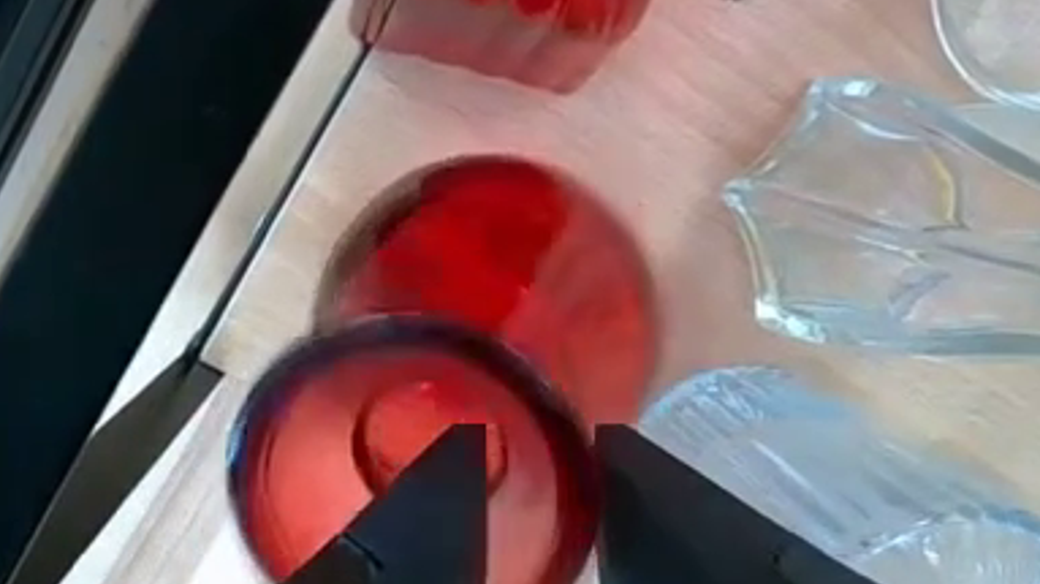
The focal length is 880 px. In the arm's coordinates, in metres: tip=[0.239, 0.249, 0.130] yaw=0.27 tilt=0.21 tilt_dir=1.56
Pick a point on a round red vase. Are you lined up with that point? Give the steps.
Round red vase: pixel (438, 411)
Going straight down, the gripper lands at: (491, 332)
Error right in the image ≈ -0.013 m
Error up in the image ≈ 0.008 m (measured parallel to the ground, though from here the point appears below the landing spot)
Image right, in the arm's axes = (cos(yaw), sin(yaw)) = (cos(0.27), sin(0.27)) = (0.964, 0.267)
Image up, in the arm's axes = (-sin(yaw), cos(yaw)) = (-0.267, 0.964)
Move = error right * image right + error up * image up = -0.013 * (0.964, 0.267) + 0.008 * (-0.267, 0.964) = (-0.015, 0.004) m
New position = tip + move = (0.239, 0.249) + (-0.015, 0.004) = (0.224, 0.253) m
Length of the move = sqrt((-0.015)^2 + 0.004^2) = 0.016 m
Lined up (within 0.02 m)? 0.016 < 0.02, so yes
